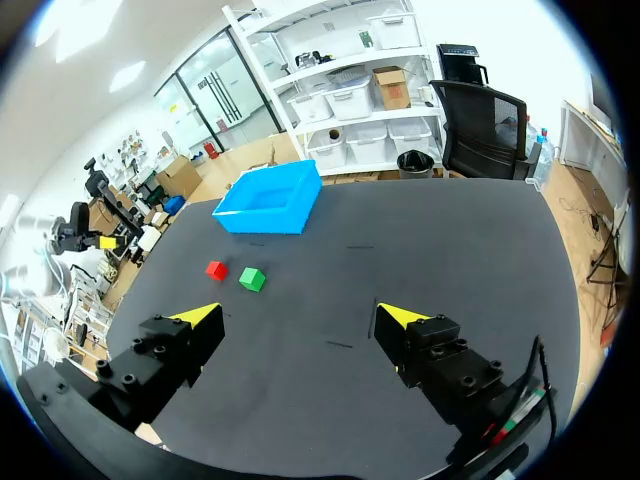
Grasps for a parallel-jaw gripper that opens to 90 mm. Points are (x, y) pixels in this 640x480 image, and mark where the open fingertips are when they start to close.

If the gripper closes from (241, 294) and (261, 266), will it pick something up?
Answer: Yes

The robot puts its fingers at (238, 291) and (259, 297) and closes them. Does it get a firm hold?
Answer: No

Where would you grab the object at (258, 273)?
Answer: [[248, 299], [261, 265]]

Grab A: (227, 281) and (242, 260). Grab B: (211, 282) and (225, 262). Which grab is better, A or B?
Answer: B

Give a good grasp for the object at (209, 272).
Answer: [[210, 282], [227, 262]]

